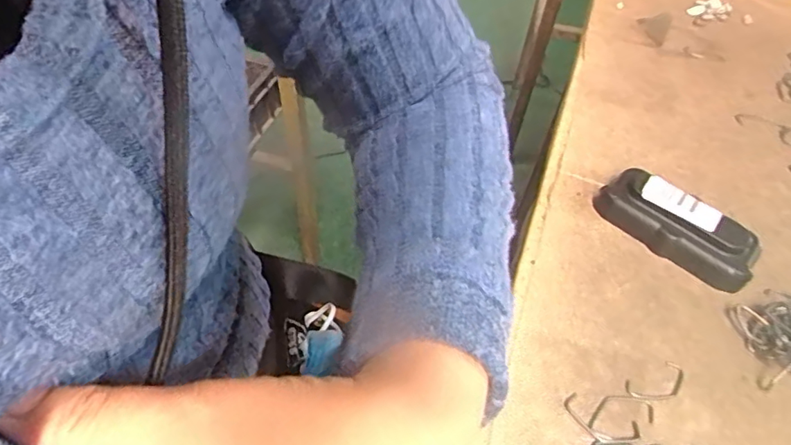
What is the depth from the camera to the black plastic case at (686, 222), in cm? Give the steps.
Edge pixels: (601, 186), (753, 274)
Physical size parallel to the image plane ≈ 12.5 cm
Size in the image = √((753 − 601)² + (274 − 186)²) = 176 px
Focal length ≈ 520 px
Distance from the camera = focal length × physical size / size in the image = 520 × 12.5 / 176 = 36.9 cm
